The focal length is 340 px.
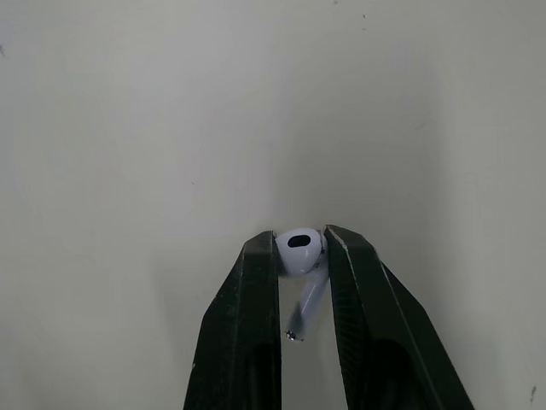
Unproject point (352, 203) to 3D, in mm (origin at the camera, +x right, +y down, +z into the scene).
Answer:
(25, -1, 104)

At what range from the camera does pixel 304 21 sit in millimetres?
95

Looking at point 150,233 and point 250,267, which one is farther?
point 150,233

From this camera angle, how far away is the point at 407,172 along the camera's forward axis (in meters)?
0.103

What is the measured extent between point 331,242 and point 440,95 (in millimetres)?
56

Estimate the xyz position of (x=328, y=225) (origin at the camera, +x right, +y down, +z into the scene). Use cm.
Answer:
(1.6, 0.5, 10.2)

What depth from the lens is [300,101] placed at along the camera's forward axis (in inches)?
3.88

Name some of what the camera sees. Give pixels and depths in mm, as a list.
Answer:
- earbud (304,269): 91 mm

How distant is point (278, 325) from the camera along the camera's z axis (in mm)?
66

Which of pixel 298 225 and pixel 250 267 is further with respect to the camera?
pixel 298 225

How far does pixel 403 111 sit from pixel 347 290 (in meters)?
0.059

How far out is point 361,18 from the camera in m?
0.095

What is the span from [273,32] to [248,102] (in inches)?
0.82

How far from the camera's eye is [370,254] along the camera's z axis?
76mm

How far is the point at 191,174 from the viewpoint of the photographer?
4.00 inches

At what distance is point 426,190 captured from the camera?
10.4 cm

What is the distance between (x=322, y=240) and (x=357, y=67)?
52 millimetres

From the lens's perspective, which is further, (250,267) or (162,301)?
(162,301)
